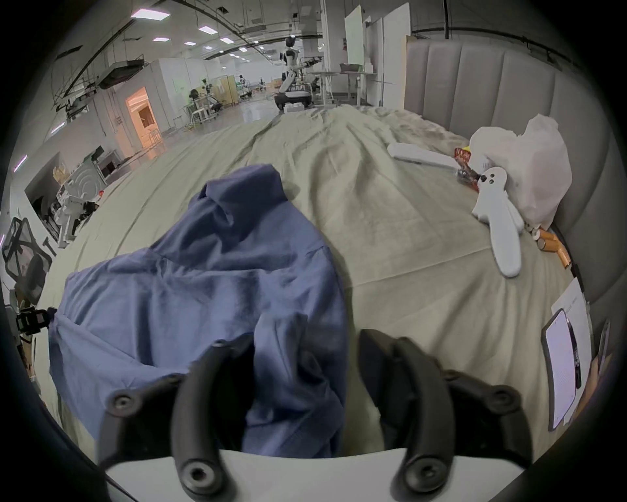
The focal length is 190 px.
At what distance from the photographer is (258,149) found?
361mm

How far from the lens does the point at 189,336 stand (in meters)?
0.132

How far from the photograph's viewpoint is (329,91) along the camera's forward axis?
121.38 inches

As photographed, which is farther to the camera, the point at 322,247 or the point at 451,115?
the point at 451,115

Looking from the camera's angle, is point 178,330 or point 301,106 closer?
point 178,330

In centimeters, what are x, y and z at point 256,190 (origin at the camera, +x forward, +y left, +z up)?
(20.4, 6.8, 7.2)

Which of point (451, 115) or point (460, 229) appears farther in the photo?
point (451, 115)

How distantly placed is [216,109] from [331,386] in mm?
7172

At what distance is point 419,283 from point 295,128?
0.490m

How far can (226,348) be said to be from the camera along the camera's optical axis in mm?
66

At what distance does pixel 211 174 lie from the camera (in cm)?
31.3

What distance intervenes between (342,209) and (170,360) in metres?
0.241

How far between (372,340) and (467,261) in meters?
0.160

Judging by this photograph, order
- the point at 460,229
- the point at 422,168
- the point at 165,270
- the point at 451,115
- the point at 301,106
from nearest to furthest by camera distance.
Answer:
the point at 165,270 < the point at 460,229 < the point at 422,168 < the point at 451,115 < the point at 301,106

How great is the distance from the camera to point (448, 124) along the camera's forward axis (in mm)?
403

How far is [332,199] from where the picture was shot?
0.225 metres

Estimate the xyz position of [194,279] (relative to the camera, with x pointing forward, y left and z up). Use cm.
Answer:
(15.5, 11.6, -2.7)

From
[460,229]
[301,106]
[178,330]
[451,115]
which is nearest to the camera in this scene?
[178,330]

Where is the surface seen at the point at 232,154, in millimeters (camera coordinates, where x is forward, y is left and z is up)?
(366, 188, 224)

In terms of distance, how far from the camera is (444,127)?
425mm

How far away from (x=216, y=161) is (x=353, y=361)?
446 mm

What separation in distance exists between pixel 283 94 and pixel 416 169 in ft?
12.269

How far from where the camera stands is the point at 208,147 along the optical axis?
44.7 cm
